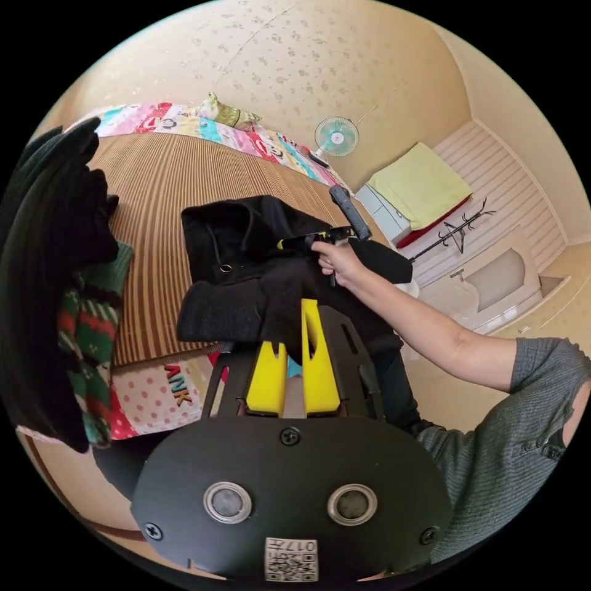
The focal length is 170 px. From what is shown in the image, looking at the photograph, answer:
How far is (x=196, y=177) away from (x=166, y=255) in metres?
0.357

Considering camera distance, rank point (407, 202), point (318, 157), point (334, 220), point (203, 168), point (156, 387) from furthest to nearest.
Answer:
1. point (407, 202)
2. point (318, 157)
3. point (334, 220)
4. point (203, 168)
5. point (156, 387)

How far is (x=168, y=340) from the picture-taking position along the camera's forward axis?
0.778ft

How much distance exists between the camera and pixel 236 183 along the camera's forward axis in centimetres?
54.7

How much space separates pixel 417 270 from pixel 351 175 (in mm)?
1818

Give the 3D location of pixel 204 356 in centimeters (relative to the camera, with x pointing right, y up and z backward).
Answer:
(-15.9, -9.3, -26.0)

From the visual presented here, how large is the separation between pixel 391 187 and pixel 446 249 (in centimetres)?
124.8

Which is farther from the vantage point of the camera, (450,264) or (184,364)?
(450,264)

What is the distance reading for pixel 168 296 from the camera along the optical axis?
26.4 centimetres

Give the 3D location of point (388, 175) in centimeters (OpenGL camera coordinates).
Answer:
(136.6, 191.6, -201.2)

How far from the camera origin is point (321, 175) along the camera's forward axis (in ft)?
3.971

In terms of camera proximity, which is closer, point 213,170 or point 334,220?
point 213,170

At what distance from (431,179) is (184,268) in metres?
3.019

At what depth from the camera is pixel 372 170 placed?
206.2 centimetres

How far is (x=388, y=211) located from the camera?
215.3 cm

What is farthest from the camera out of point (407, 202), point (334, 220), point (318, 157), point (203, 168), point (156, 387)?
point (407, 202)

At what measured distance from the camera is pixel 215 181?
476 mm

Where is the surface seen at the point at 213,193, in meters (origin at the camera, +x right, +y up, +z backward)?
(-0.272, 0.342, -0.450)

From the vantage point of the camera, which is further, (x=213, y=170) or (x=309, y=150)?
(x=309, y=150)

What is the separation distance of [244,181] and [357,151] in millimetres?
2107

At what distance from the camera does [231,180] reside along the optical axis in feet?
1.766

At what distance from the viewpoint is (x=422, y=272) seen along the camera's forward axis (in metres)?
2.386

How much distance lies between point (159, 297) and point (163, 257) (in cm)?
9.0
